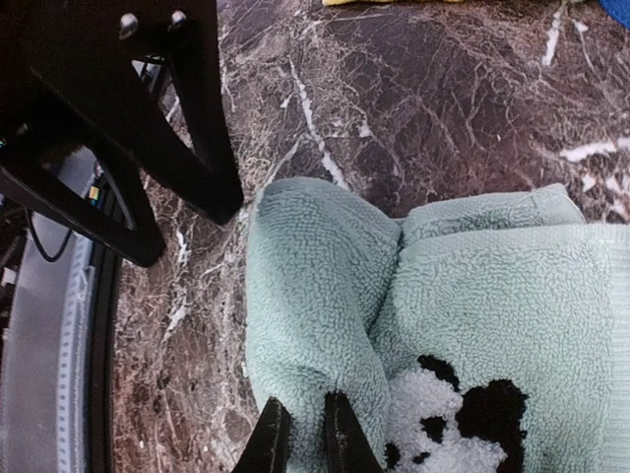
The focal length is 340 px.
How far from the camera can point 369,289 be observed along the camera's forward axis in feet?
0.35

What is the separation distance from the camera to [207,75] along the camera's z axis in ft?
0.31

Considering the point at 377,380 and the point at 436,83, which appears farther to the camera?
the point at 436,83

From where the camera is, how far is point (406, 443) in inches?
3.45

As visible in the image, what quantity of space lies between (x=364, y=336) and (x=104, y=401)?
227 millimetres

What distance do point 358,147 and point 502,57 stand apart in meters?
0.09

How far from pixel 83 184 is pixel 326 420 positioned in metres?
0.47

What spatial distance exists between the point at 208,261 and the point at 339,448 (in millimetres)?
148

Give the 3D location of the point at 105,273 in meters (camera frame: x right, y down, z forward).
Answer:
(-0.180, 0.033, 0.267)

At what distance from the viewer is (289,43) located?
0.24 metres

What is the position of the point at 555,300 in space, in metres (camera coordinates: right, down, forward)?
(0.072, 0.018, 0.078)

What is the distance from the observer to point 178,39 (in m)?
0.09

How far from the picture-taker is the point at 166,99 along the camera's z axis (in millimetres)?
332

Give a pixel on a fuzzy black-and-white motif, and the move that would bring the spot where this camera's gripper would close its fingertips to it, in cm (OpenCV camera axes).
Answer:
[463, 414], offset (4.7, 0.1, -0.9)

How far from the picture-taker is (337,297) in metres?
0.10

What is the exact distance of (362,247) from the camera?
10.8 centimetres

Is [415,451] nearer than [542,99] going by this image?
Yes

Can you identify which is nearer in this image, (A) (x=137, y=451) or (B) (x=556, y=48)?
(B) (x=556, y=48)
